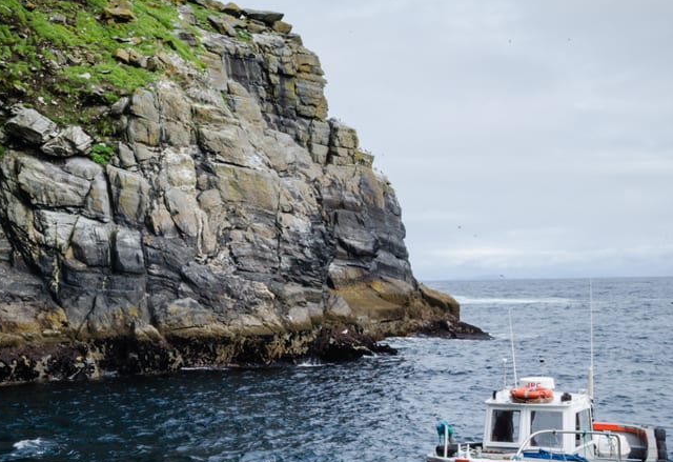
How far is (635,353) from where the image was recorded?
5701cm

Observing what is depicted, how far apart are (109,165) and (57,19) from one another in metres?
11.8

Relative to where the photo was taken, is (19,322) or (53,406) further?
(19,322)

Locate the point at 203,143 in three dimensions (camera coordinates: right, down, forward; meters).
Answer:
(-7.86, -5.14, 45.83)

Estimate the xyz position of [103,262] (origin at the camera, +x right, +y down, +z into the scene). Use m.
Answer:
(-11.98, 1.60, 39.20)

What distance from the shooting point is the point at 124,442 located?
25.4 m

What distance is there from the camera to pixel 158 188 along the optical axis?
138 ft

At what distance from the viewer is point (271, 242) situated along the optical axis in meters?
46.7

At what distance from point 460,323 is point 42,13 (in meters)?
40.1

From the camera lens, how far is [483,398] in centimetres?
3671

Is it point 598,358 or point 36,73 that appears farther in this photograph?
point 598,358

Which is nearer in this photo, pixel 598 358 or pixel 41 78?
pixel 41 78

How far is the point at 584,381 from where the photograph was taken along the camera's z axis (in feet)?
144

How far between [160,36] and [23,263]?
19159 mm

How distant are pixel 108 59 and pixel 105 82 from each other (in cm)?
275

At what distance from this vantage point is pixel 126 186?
4076 centimetres

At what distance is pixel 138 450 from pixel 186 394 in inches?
391

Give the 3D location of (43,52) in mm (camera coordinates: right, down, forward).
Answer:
(-16538, -10100, 43472)

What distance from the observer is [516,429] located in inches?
764

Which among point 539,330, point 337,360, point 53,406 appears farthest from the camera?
point 539,330

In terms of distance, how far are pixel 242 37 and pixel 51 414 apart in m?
38.3

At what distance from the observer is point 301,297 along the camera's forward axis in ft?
155

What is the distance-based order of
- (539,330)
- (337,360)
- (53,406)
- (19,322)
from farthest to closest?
(539,330) → (337,360) → (19,322) → (53,406)
